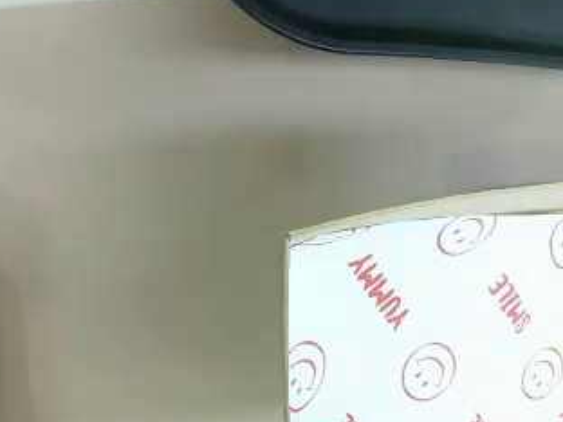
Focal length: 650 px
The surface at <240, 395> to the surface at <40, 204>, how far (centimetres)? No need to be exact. 15 cm
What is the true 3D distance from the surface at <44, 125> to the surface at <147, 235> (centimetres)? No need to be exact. 8 cm
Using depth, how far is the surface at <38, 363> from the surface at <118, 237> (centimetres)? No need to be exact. 8 cm
